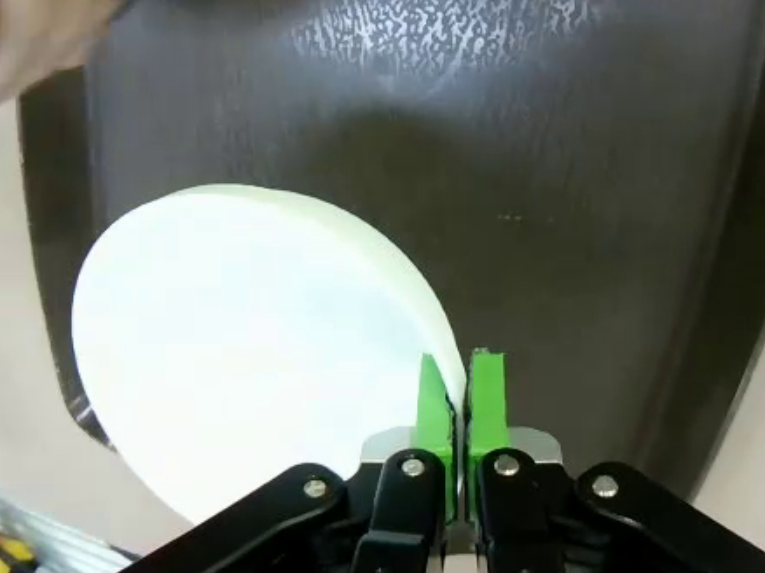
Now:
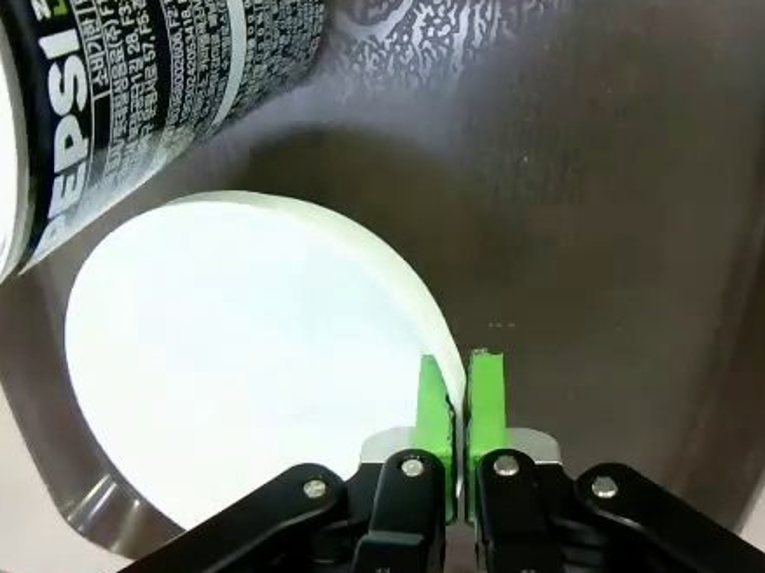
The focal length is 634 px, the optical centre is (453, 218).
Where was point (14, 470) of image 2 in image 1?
[26, 375]
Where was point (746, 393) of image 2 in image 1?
[729, 311]
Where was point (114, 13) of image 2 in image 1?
moved
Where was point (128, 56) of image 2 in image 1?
moved
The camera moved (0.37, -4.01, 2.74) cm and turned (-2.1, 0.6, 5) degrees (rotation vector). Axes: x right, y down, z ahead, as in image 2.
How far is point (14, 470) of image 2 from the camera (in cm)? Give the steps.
Match in image 1: (26, 375)
Lens distortion: too large to triangulate
Depth ~ 27.6 cm
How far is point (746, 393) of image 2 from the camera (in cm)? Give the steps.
Match in image 1: (729, 311)
Lens distortion: too large to triangulate
Depth ~ 18.7 cm
